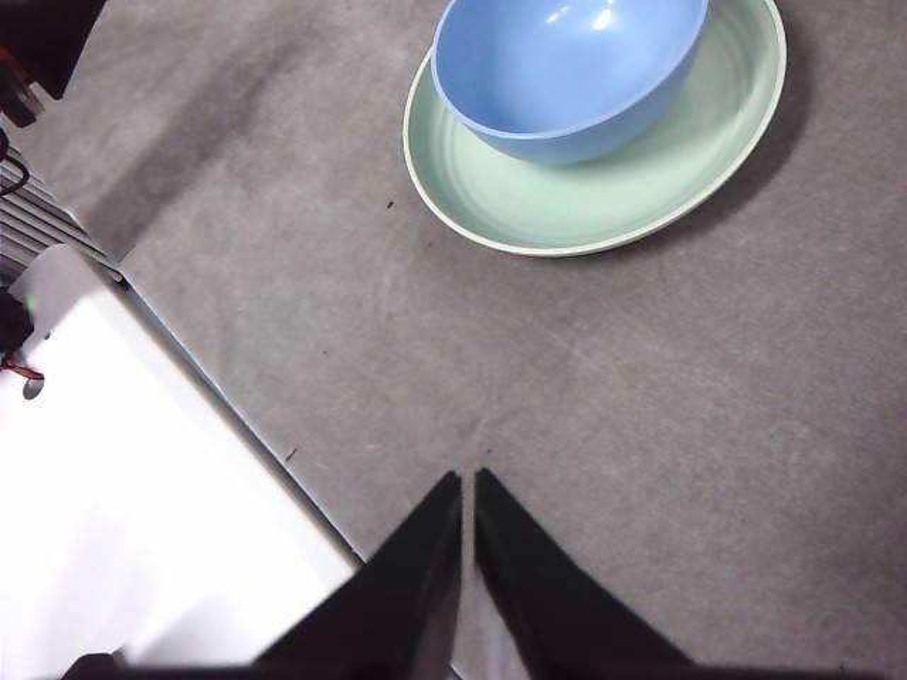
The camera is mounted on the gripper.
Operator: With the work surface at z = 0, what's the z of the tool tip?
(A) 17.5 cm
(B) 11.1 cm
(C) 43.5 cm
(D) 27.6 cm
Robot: A
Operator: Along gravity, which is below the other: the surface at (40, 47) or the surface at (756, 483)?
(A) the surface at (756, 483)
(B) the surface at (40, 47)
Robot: A
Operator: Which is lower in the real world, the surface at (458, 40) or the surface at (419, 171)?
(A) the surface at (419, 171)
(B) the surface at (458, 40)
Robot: A
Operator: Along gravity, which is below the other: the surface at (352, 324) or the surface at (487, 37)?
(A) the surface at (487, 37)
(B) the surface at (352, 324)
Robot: B
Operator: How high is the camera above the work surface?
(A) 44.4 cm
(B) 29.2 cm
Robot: B
